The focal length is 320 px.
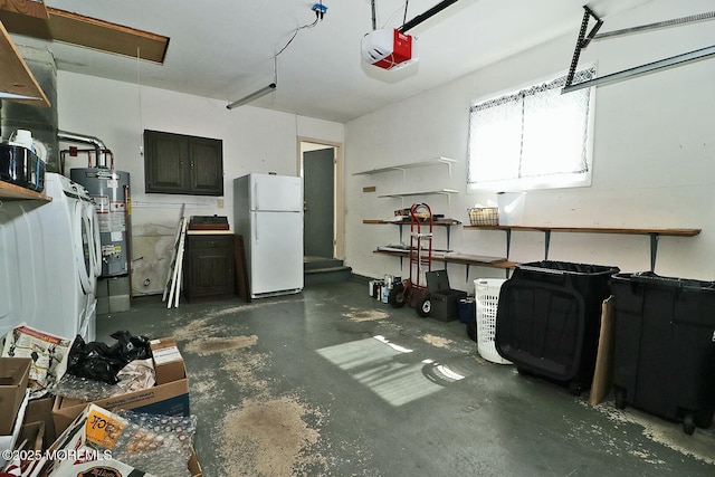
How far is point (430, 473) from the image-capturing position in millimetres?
1542

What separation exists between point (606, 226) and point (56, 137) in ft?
19.3

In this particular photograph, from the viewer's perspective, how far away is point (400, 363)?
8.82ft

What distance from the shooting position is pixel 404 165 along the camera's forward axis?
4.71 meters

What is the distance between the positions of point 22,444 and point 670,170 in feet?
14.1

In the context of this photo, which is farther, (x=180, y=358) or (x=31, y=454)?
(x=180, y=358)

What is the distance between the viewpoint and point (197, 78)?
4.31 metres

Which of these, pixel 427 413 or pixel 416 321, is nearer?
pixel 427 413

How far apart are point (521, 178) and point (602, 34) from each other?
4.52ft

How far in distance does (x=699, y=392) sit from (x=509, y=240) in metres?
2.10

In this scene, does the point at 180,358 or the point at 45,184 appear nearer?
the point at 180,358

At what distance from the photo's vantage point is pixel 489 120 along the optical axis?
386cm

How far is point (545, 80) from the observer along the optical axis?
3.35 meters

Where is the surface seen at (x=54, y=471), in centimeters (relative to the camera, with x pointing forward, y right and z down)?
(111, -103, 80)

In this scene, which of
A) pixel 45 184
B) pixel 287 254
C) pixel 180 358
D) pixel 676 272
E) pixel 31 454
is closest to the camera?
pixel 31 454

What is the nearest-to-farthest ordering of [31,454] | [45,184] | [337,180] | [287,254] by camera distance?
[31,454] < [45,184] < [287,254] < [337,180]

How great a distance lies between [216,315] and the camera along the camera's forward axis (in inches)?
153

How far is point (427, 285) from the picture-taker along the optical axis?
13.0 ft

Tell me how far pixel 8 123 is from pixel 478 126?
5.23 m

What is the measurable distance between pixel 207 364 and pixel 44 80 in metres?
3.69

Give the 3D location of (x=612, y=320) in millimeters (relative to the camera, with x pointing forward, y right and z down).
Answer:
(2168, 1705, 545)

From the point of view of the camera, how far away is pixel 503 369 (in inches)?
102

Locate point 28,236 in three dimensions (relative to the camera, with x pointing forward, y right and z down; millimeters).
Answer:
(2189, -2220, -15)
